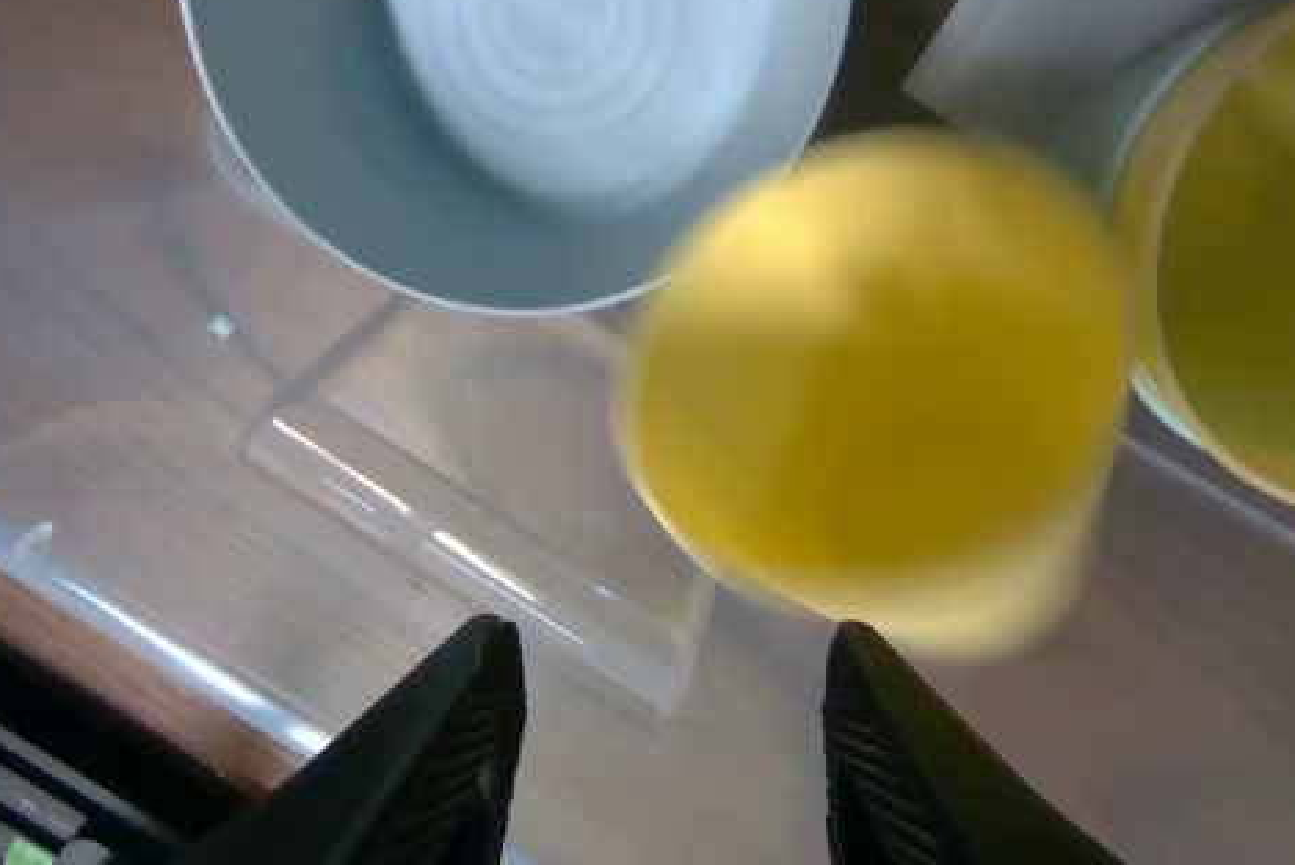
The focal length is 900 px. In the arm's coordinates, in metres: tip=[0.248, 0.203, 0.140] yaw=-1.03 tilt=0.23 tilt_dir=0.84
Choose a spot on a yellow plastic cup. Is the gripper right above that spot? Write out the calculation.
Yellow plastic cup: pixel (920, 227)
Going straight down, the gripper lands at: (703, 373)
Error right in the image ≈ 0.038 m
Error up in the image ≈ 0.045 m
Image right, in the arm's axes = (cos(yaw), sin(yaw)) = (cos(-1.03), sin(-1.03)) = (0.515, -0.857)
Image up, in the arm's axes = (-sin(yaw), cos(yaw)) = (0.857, 0.515)
Move = error right · image right + error up · image up = 0.038 · (0.515, -0.857) + 0.045 · (0.857, 0.515) = (0.058, -0.009) m
New position = tip + move = (0.248, 0.203) + (0.058, -0.009) = (0.306, 0.194) m
Distance to move = √(0.058² + (-0.009)²) = 0.059 m
Lined up (within 0.02 m)? 0.059 ≥ 0.02, so no
